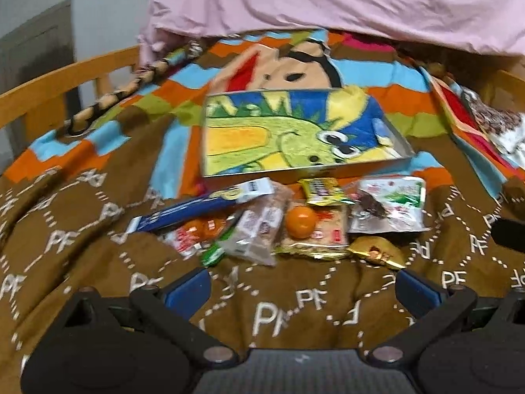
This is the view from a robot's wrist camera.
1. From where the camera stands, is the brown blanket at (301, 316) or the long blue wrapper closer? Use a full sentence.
In the comparison between the brown blanket and the long blue wrapper, the closer to the camera is the brown blanket.
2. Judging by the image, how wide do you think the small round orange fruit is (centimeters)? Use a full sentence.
The width across the small round orange fruit works out to 3.3 centimeters.
